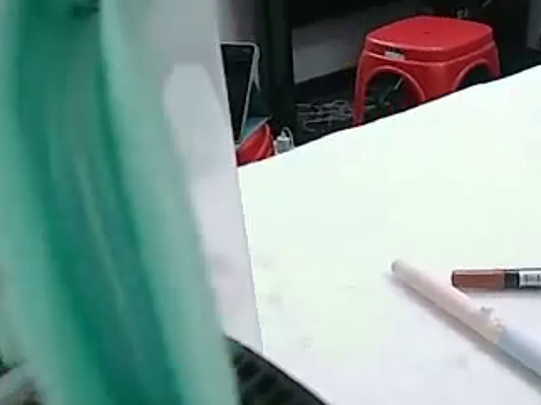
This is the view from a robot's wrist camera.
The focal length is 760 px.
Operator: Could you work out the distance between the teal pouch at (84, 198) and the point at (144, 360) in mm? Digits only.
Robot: 29
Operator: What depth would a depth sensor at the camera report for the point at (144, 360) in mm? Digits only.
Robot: 127
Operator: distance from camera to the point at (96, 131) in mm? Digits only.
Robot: 129
